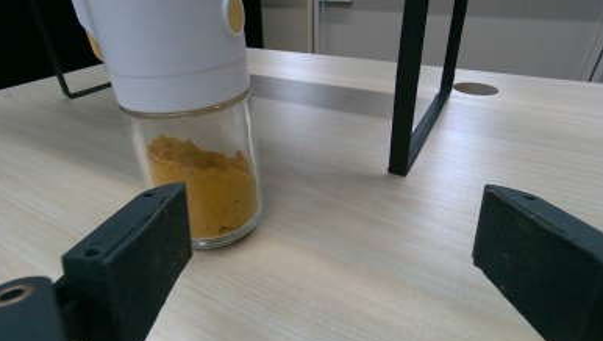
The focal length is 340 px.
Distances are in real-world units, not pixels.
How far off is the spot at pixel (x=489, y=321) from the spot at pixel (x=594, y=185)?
17.1 centimeters
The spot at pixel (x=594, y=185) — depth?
25.1 centimeters
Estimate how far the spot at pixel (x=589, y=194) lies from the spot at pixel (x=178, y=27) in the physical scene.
28.6 centimeters
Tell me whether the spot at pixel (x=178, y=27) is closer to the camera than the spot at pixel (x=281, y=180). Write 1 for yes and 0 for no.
1
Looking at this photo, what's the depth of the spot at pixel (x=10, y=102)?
41.7 centimeters
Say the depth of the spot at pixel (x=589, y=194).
24.1 centimeters
